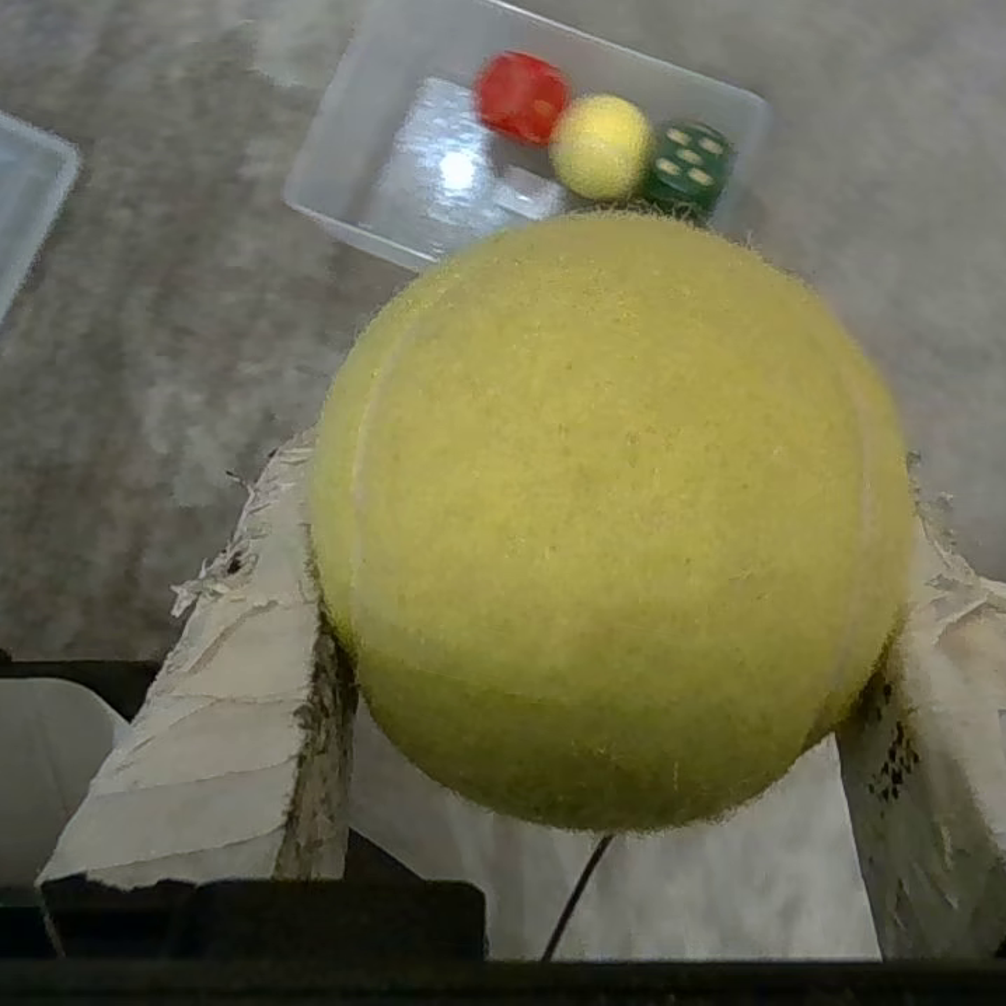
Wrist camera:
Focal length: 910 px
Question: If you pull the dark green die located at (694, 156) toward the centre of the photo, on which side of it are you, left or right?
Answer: Left

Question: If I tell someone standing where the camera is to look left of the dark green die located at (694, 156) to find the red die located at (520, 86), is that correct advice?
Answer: Yes

